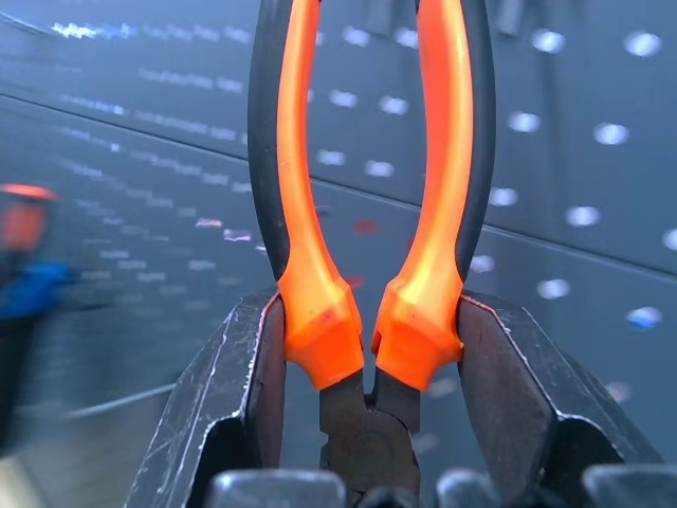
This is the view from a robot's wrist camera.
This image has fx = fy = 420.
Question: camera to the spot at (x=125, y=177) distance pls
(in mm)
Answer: 292

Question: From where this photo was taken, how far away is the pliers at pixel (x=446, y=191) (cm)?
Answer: 8.5

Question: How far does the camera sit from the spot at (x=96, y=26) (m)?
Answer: 0.296

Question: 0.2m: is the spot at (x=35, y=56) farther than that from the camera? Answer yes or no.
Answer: Yes

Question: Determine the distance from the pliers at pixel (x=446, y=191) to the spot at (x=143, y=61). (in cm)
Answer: 26.3

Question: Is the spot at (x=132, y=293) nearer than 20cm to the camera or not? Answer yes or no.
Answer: No

